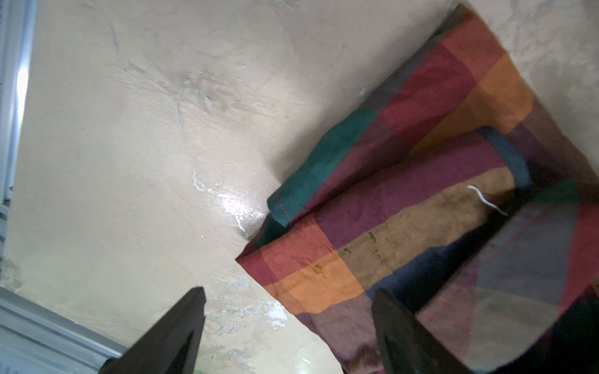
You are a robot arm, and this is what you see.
camera depth of the plaid cloth at (x=377, y=218) (m) = 0.13
the plaid cloth at (x=377, y=218) alignment move from the tool axis (m) = right by 0.06, up by 0.01
